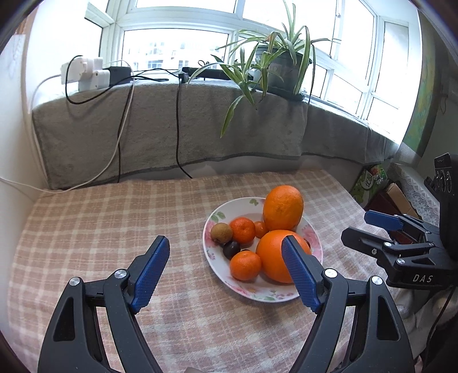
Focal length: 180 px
Scrolling through this picture from its upper end, which of the grey towel-covered ledge seen at (93, 124) or the small tan fruit seen at (221, 232) do you come across first?
=> the grey towel-covered ledge
To push the grey towel-covered ledge seen at (93, 124) away from the small tan fruit seen at (221, 232), which side of the grey towel-covered ledge seen at (93, 124) does my hand go on, left or right, from the camera's view?
=> right
